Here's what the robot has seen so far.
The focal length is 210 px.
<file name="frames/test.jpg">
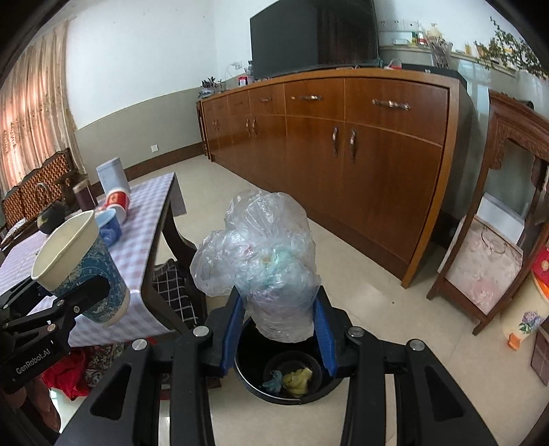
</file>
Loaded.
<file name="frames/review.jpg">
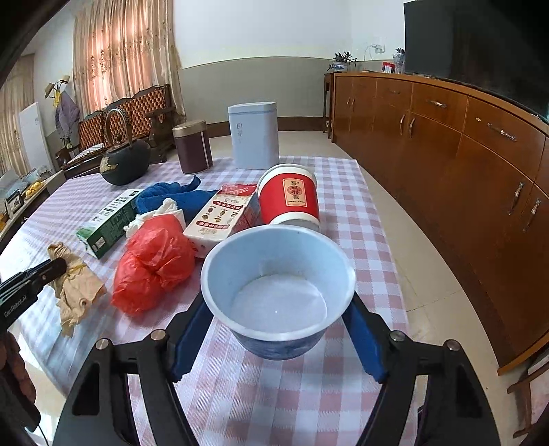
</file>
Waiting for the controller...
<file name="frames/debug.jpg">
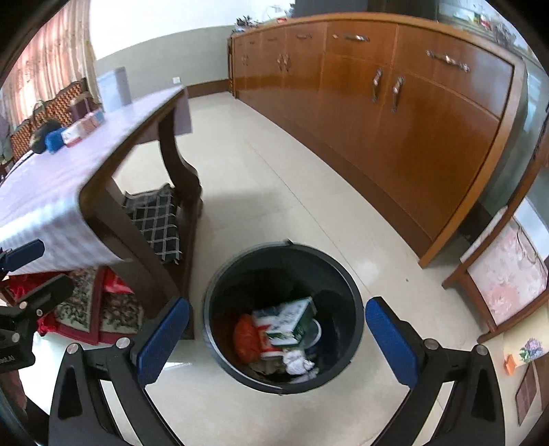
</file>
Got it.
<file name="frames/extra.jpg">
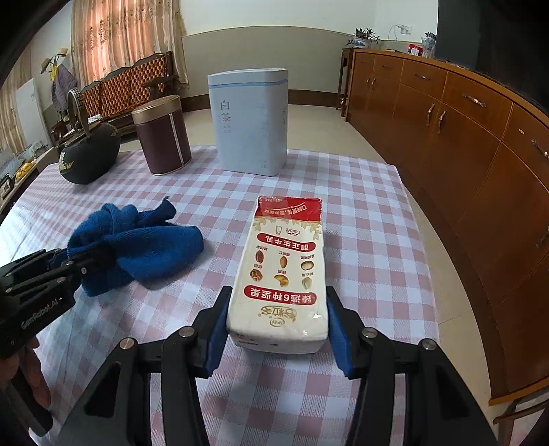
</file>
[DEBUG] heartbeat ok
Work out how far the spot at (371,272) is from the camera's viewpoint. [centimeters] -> 15.4 centimeters.
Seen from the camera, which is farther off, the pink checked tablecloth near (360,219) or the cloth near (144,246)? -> The pink checked tablecloth.
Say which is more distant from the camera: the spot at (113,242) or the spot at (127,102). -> The spot at (127,102).
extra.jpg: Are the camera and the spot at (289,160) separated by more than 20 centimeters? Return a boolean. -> True
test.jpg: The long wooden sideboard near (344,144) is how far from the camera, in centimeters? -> 72.4 centimeters.
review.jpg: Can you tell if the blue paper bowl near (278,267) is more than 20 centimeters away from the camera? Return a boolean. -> False
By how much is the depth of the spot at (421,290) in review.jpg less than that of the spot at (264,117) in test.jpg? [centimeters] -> 42.4 centimeters.
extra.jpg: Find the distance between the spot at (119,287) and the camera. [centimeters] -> 14.2 centimeters.
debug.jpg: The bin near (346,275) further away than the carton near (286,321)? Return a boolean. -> False
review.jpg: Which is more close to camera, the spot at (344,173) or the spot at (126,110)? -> The spot at (344,173).
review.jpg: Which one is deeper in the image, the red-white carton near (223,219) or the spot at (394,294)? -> The red-white carton near (223,219).
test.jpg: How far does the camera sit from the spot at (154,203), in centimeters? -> 43.8 centimeters.
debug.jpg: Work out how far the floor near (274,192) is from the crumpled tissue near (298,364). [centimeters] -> 63.8 centimeters.
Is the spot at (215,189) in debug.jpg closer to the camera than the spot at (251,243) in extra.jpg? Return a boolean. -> False
